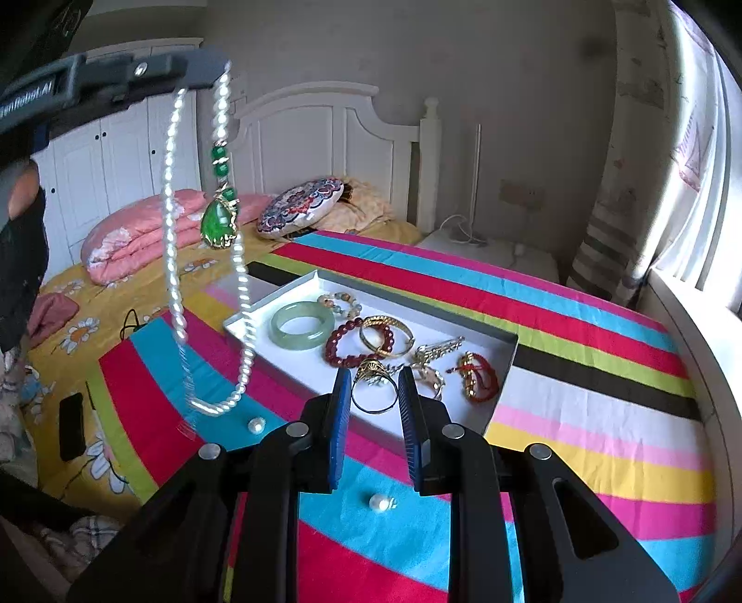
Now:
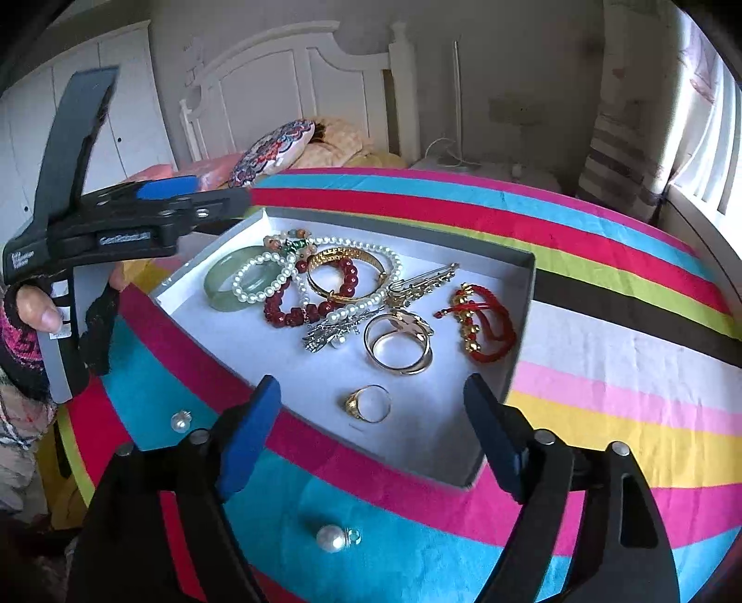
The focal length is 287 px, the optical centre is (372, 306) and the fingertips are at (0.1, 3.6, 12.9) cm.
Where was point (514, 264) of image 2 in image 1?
[503, 341]
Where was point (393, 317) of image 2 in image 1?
[420, 370]
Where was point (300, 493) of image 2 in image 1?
[356, 476]
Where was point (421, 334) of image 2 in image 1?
[437, 384]
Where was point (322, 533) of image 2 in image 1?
[373, 500]
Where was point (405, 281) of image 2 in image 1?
[427, 346]
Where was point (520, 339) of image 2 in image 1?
[501, 390]
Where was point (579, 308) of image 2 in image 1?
[547, 373]
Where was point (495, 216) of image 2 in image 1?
[494, 300]
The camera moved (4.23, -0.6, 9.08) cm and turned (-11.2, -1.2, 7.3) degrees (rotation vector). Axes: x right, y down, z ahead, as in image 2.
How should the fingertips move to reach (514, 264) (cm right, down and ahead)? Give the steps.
In image 1: (503, 341)
Lens distortion: small
Corrected for the turn = (503, 341) rotated by (11.2, 1.2, -7.3) degrees = (510, 267)
Parallax in x = 510 - 514 = -4 px, too small to triangulate
Depth: about 19.8 cm
Right of the camera: about 10.7 cm
Down from the camera: about -3.2 cm
Offset = (right, down, depth) - fingertips = (10.7, -3.2, 19.8) - (0.1, 3.6, 12.9) = (10.6, -6.8, 6.9) cm
If I closed now, would that point be between the fingertips? no
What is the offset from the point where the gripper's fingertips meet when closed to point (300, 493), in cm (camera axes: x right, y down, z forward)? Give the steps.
In image 1: (356, 476)
Lens distortion: significant, but it mostly cancels in the depth
Corrected for the turn = (356, 476) rotated by (11.2, 1.2, -7.3) degrees = (380, 408)
Parallax in y = 408 - 493 = -85 px
Pixels from centre = 408 - 306 = 102 px
Depth = (focal length * move down - pixels from centre * move ahead) / parallax = (287 * (-0.6) - 102 * 9.08) / (-85) = (-172.2 - 926.16) / (-85) = -1098.36 / (-85) = 12.9 cm
Right of the camera: about -4.0 cm
Down from the camera: about 10.3 cm
Offset = (right, down, depth) - fingertips = (-4.0, 10.3, 12.9) - (0.1, 3.6, 12.9) = (-4.1, 6.7, 0.0) cm
If I closed now, would that point be between the fingertips? no
